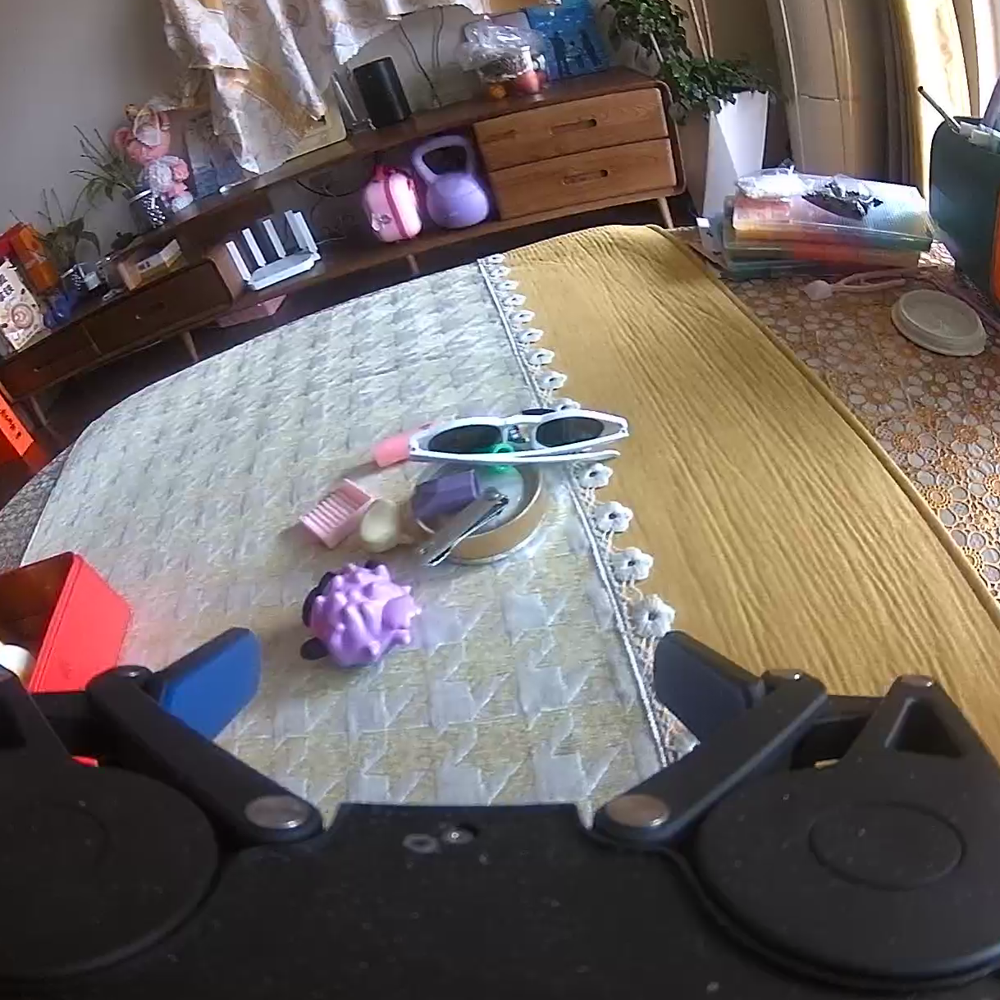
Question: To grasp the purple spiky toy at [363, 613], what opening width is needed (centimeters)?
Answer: About 5.2 cm.

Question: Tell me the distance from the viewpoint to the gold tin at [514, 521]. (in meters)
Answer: About 0.319 m.

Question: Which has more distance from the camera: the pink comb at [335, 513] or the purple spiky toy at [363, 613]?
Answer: The pink comb.

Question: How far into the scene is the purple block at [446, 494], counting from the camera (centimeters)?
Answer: About 32.6 cm.

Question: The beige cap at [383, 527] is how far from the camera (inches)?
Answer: About 13.6 in.

